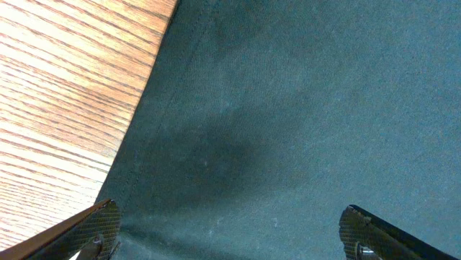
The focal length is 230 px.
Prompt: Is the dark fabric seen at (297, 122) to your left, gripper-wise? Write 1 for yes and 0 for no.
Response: 0

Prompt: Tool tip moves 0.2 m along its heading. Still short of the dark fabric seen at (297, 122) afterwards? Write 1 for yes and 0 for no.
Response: 0

